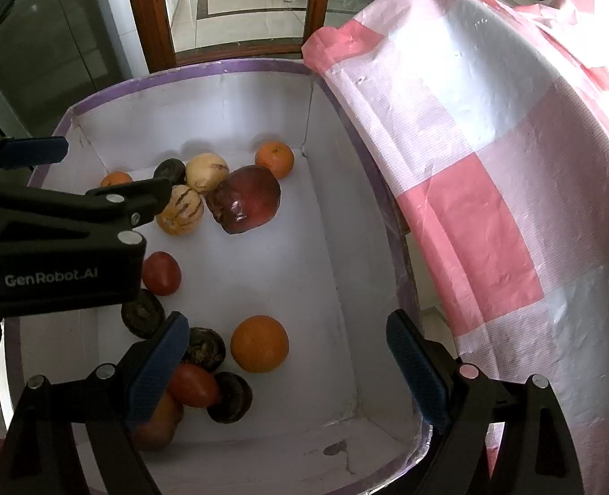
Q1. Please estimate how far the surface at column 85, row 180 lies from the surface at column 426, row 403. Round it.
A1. 13in.

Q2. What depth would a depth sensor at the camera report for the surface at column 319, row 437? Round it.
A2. 7in.

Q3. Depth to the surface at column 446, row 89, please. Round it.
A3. 3in.

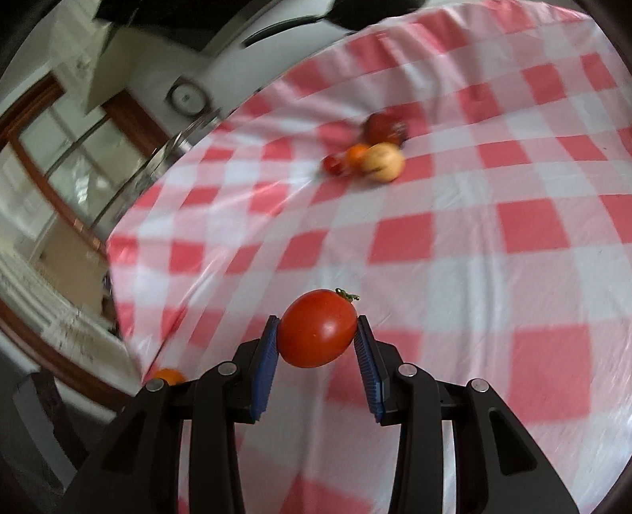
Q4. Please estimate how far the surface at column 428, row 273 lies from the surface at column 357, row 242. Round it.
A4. 3in.

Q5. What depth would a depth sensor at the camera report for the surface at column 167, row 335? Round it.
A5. 12in.

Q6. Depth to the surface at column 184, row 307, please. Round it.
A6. 13in.

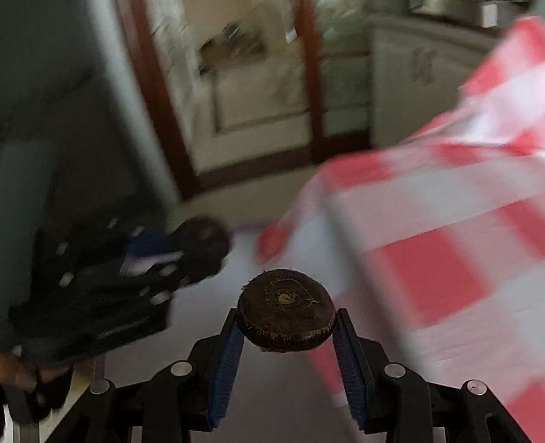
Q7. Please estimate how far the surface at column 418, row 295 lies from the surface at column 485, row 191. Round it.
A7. 5in.

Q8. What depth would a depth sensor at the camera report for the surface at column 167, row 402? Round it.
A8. 2in.

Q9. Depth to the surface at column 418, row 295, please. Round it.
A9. 5in.

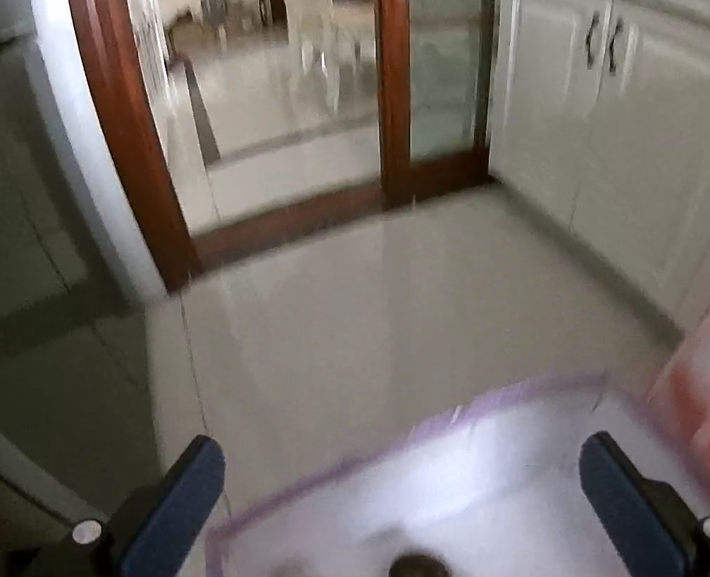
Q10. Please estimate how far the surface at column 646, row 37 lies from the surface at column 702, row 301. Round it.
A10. 22in.

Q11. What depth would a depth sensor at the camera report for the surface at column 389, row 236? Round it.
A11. 52in.

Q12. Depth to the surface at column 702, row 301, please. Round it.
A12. 27in.

